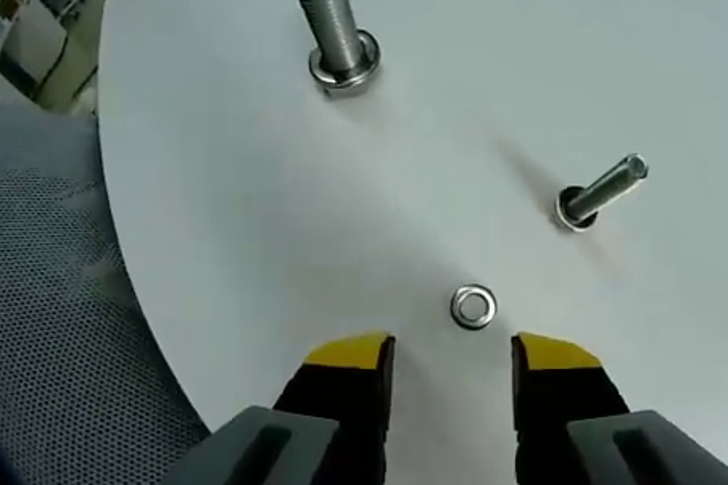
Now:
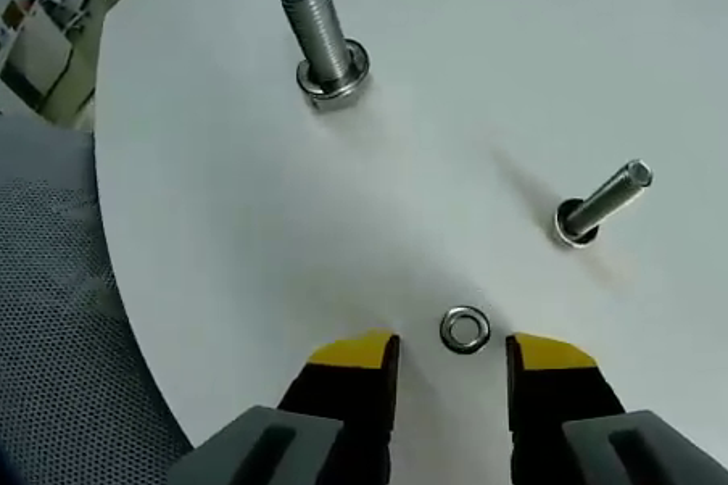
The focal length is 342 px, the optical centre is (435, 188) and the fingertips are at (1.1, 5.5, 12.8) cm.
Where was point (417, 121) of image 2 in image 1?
[426, 110]
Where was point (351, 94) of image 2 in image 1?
[363, 83]
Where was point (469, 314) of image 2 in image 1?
[478, 292]
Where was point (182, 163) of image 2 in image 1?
[190, 151]
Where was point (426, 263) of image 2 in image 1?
[430, 252]
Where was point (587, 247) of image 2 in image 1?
[587, 231]
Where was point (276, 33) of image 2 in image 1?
[279, 20]
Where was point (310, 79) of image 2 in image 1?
[322, 68]
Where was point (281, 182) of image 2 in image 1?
[291, 170]
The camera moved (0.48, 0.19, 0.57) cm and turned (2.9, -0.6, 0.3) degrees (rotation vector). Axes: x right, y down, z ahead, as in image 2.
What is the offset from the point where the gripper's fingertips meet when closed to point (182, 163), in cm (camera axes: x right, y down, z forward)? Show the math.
Match in image 1: (190, 151)
Lens distortion: too large to triangulate
Estimated depth ~ 15.6 cm
Right of the camera ~ -14.5 cm
Down from the camera ~ -1.4 cm
From the fingertips = (right, down, depth) - fingertips = (-14.5, -1.4, 15.6) - (1.1, 5.5, 12.8) = (-15.6, -6.9, 2.8) cm
If I closed now, would that point be between the fingertips? no
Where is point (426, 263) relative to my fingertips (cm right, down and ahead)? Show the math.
Match in image 1: (430, 252)
Lens distortion: small
Corrected for the turn = (430, 252) rotated by (-2.9, 0.6, -0.3) degrees = (434, 270)
Shift in x = 434 - 426 = 8 px, too small to triangulate
Estimated depth ~ 13.6 cm
Right of the camera = (x - centre x) * depth / focal length = (426 - 435) * 13.6 / 342 = -0.4 cm
Down from the camera = (y - centre y) * depth / focal length = (263 - 188) * 13.6 / 342 = 3.0 cm
From the fingertips = (right, down, depth) - fingertips = (-0.4, 3.0, 13.6) - (1.1, 5.5, 12.8) = (-1.5, -2.5, 0.8) cm
If I closed now, would that point be between the fingertips? no
